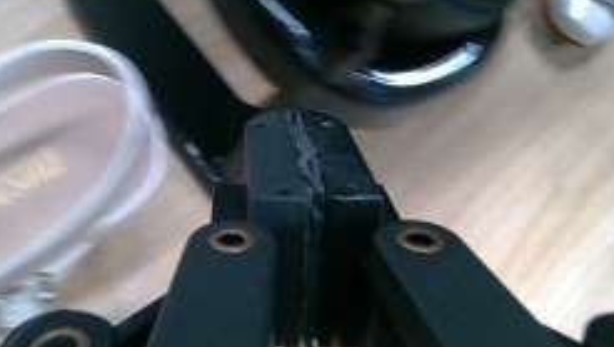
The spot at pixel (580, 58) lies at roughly 38.3 centimetres from the camera.
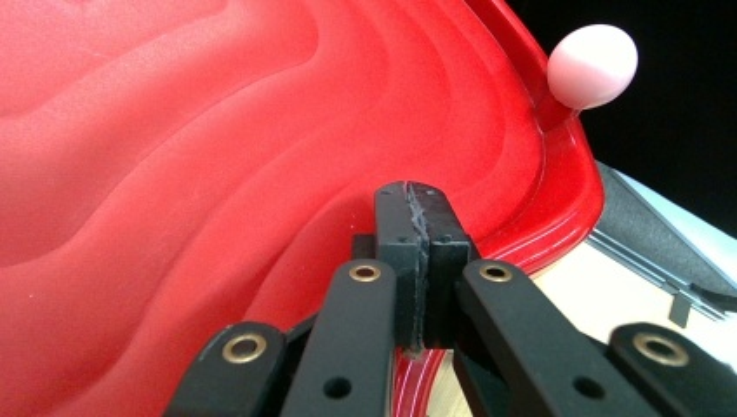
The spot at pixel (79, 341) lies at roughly 7.2 centimetres from the camera.
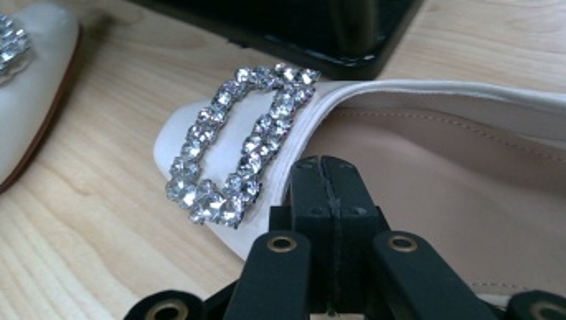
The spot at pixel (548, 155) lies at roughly 9.8 centimetres from the camera.
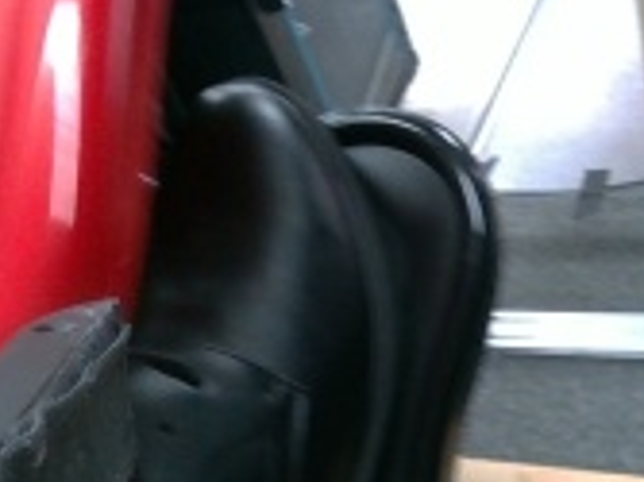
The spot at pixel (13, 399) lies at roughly 7.5 centimetres from the camera.
